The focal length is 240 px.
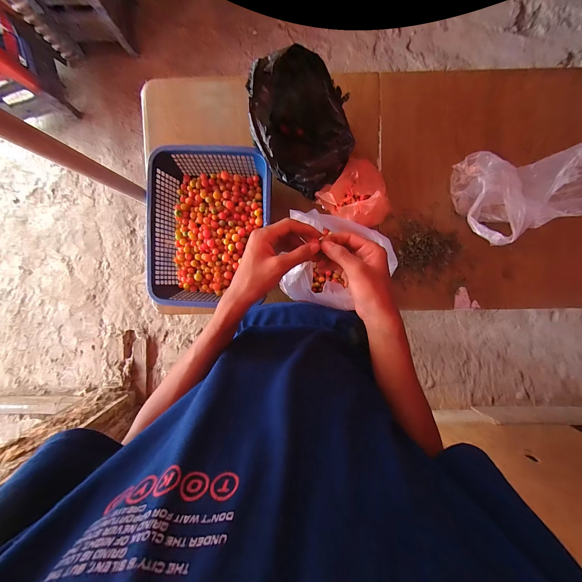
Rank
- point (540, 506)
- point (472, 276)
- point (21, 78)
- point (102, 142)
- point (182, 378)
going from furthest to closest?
point (102, 142) > point (21, 78) > point (540, 506) > point (472, 276) > point (182, 378)

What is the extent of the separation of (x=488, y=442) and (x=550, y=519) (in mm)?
295

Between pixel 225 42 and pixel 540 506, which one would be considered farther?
pixel 225 42

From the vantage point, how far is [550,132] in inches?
24.95

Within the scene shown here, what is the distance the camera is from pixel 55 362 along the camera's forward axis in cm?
139.3

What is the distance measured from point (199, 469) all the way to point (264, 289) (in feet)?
0.588

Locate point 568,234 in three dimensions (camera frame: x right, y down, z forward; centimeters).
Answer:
(69.2, -14.2, 61.1)

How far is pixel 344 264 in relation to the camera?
0.968ft

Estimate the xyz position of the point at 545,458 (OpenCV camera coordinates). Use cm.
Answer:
(104.1, 68.6, 100.2)

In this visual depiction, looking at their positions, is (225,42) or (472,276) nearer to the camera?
(472,276)

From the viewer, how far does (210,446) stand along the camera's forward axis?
0.185 metres

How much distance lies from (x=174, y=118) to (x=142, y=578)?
2.691ft

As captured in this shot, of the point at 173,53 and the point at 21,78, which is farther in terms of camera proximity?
the point at 173,53

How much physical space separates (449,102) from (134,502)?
92.4 centimetres

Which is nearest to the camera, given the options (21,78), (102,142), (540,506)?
(540,506)

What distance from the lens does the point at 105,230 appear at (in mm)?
1381

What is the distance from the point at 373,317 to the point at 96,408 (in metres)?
1.402

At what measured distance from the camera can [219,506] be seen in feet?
0.471

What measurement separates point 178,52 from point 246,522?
6.671 feet

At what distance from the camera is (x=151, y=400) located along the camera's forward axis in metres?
0.324

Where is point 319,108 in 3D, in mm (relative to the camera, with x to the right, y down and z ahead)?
(65, -426, 571)

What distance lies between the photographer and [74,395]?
137.6cm

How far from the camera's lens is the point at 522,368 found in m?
1.427
